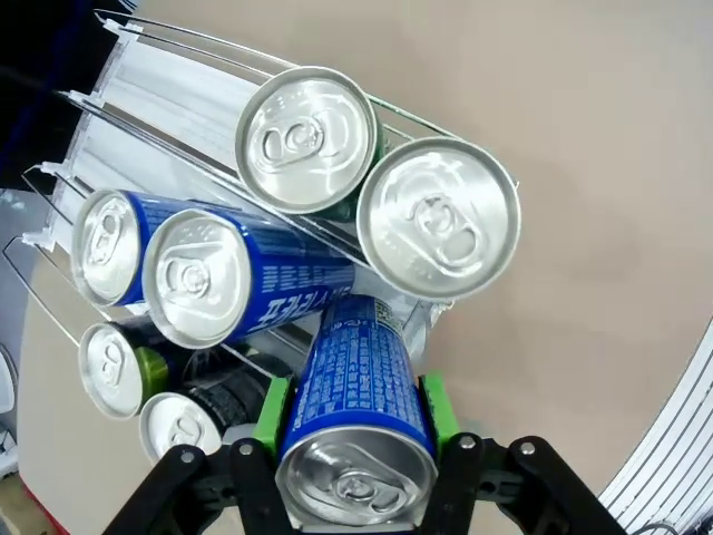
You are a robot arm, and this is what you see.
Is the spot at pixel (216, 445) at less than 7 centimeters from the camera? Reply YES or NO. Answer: NO
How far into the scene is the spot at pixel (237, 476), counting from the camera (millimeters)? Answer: About 90 millimeters.
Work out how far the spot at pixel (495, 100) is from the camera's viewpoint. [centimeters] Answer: Roughly 24.8 centimeters.
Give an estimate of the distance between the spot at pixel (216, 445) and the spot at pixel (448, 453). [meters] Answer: I'd say 0.115 meters.
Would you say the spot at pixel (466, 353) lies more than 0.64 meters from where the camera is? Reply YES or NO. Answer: NO
